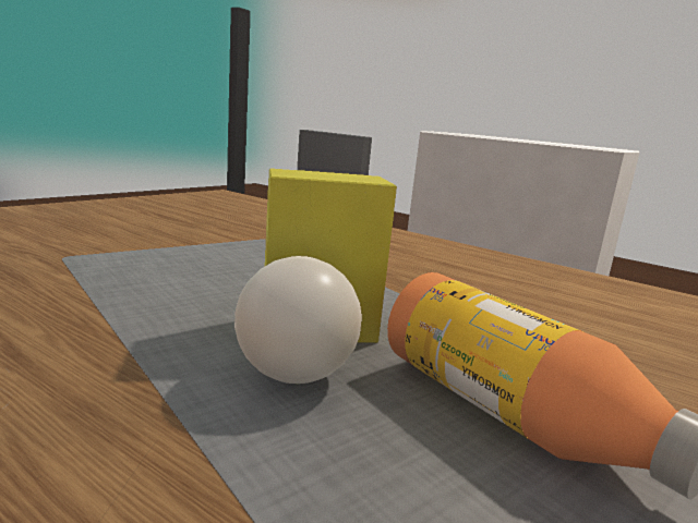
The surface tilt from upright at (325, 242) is 0 deg.
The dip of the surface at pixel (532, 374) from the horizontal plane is 62 deg.
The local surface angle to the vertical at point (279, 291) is 42 deg.
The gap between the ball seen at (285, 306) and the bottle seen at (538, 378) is 2 centimetres.
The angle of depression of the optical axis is 16 deg.
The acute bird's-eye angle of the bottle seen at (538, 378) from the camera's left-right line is 54 deg.
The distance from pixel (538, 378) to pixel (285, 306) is 12 centimetres.
